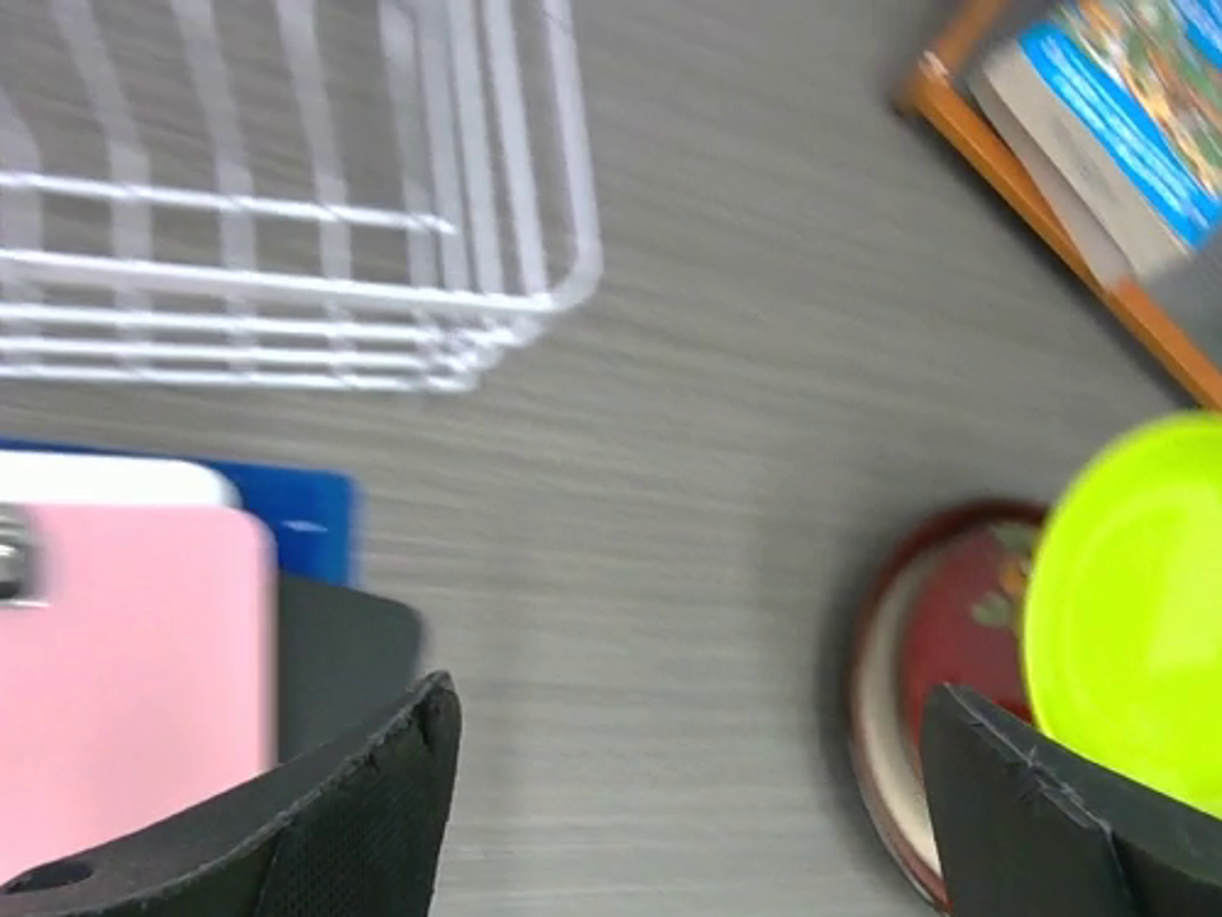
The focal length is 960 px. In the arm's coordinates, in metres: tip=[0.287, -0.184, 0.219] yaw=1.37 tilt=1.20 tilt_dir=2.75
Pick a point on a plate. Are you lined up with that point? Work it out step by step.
Plate: pixel (1198, 588)
Where the gripper would land if lowered vertically: (434, 793)
Error right in the picture ≈ 0.240 m
Error up in the picture ≈ 0.071 m
Picture right, in the arm's axes = (cos(yaw), sin(yaw)) = (cos(1.37), sin(1.37)) = (0.199, 0.980)
Picture up, in the arm's axes = (-sin(yaw), cos(yaw)) = (-0.980, 0.199)
Move = error right · picture right + error up · picture up = 0.240 · (0.199, 0.980) + 0.071 · (-0.980, 0.199) = (-0.022, 0.249) m
New position = tip + move = (0.287, -0.184) + (-0.022, 0.249) = (0.265, 0.065) m
Distance to move = √((-0.022)² + 0.249²) = 0.250 m
Lined up (within 0.02 m)? 0.250 ≥ 0.02, so no
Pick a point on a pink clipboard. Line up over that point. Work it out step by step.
Pink clipboard: pixel (101, 629)
Where the gripper would land if lowered vertically: (434, 793)
Error right in the picture ≈ -0.102 m
Error up in the picture ≈ 0.041 m
Picture right, in the arm's axes = (cos(yaw), sin(yaw)) = (cos(1.37), sin(1.37)) = (0.199, 0.980)
Picture up, in the arm's axes = (-sin(yaw), cos(yaw)) = (-0.980, 0.199)
Move = error right · picture right + error up · picture up = -0.102 · (0.199, 0.980) + 0.041 · (-0.980, 0.199) = (-0.060, -0.092) m
New position = tip + move = (0.287, -0.184) + (-0.060, -0.092) = (0.227, -0.276) m
Distance to move = √((-0.060)² + (-0.092)²) = 0.110 m
Lined up to begin with (within 0.02 m)? 0.110 ≥ 0.02, so no
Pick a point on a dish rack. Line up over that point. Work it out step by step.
Dish rack: pixel (199, 194)
Where the gripper would land if lowered vertically: (434, 793)
Error right in the picture ≈ -0.099 m
Error up in the picture ≈ 0.200 m
Picture right, in the arm's axes = (cos(yaw), sin(yaw)) = (cos(1.37), sin(1.37)) = (0.199, 0.980)
Picture up, in the arm's axes = (-sin(yaw), cos(yaw)) = (-0.980, 0.199)
Move = error right · picture right + error up · picture up = -0.099 · (0.199, 0.980) + 0.200 · (-0.980, 0.199) = (-0.216, -0.057) m
New position = tip + move = (0.287, -0.184) + (-0.216, -0.057) = (0.071, -0.241) m
Distance to move = √((-0.216)² + (-0.057)²) = 0.223 m
Lined up to begin with (within 0.02 m)? 0.223 ≥ 0.02, so no
